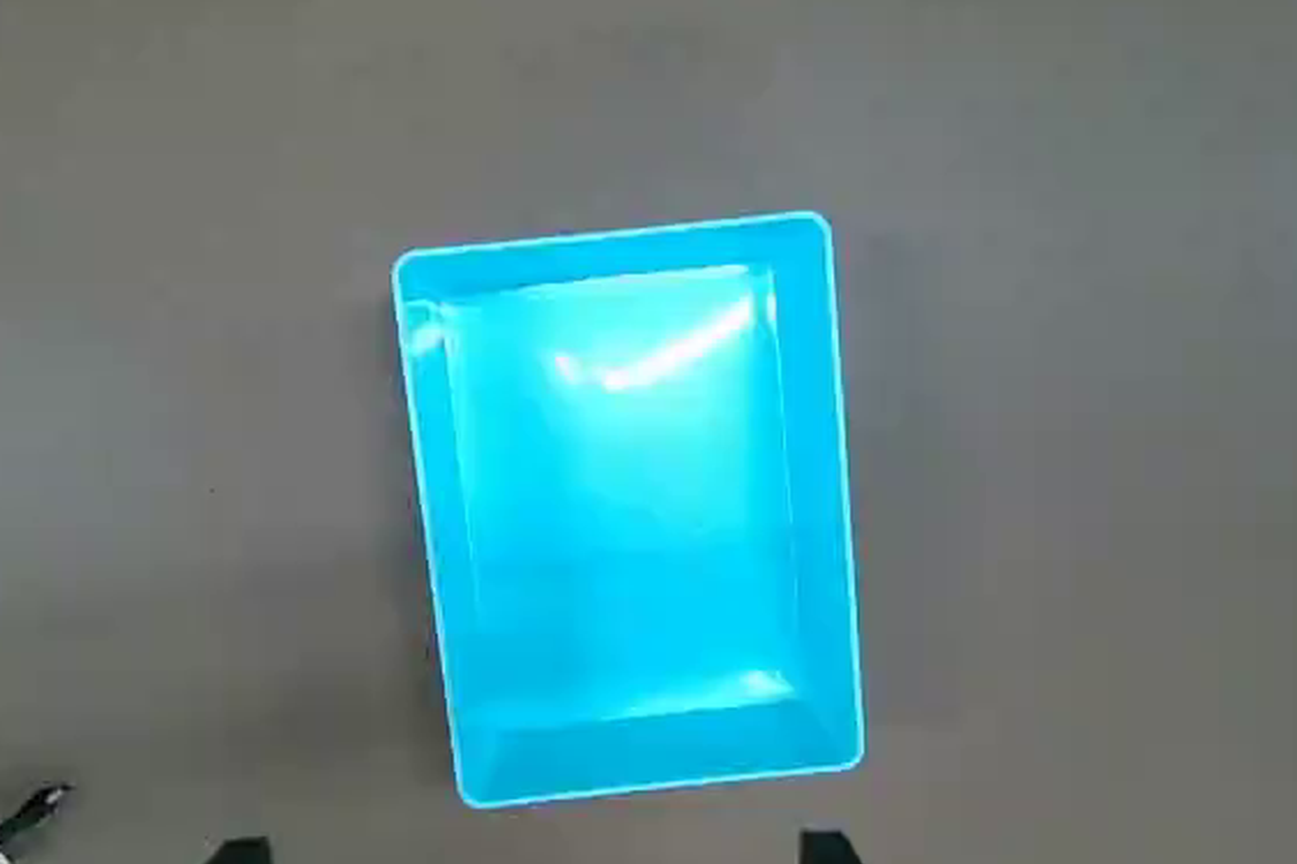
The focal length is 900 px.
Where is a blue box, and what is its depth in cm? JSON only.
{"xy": [625, 498], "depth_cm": 60.2}
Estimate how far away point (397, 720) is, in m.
0.620
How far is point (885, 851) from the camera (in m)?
0.638
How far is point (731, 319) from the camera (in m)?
0.588
